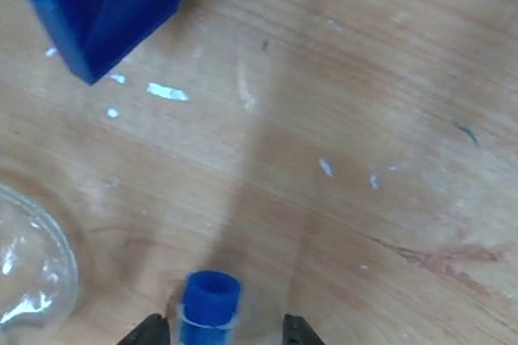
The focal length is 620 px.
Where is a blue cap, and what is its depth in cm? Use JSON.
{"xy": [212, 287], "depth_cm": 14.5}
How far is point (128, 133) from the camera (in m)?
0.14
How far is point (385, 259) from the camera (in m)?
0.14
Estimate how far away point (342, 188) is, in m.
0.14
